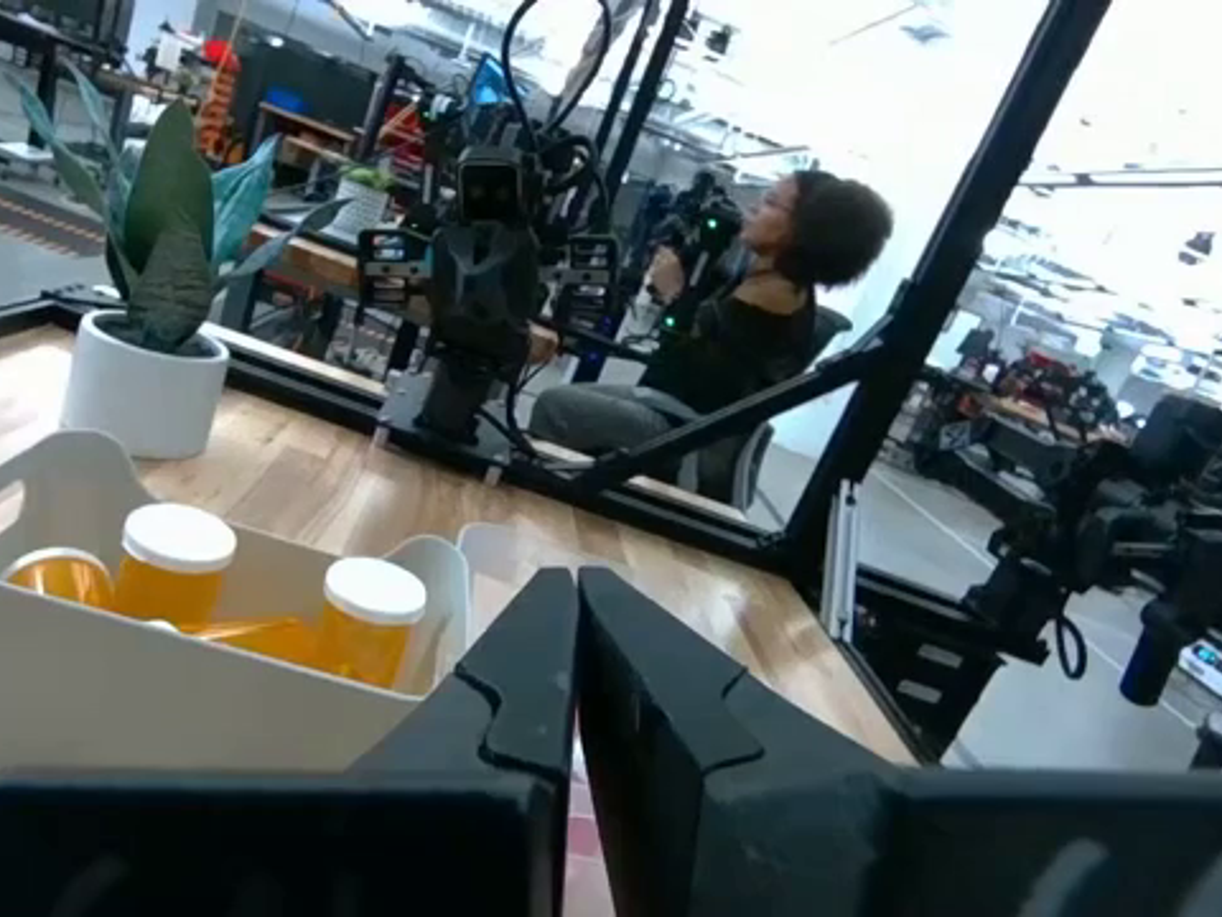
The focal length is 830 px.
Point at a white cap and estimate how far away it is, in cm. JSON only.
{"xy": [176, 536], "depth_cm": 34.4}
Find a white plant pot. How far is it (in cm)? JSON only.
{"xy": [141, 393], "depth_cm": 54.7}
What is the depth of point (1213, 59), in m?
3.730
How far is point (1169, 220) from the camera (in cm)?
387.2
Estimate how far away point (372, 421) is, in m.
0.775
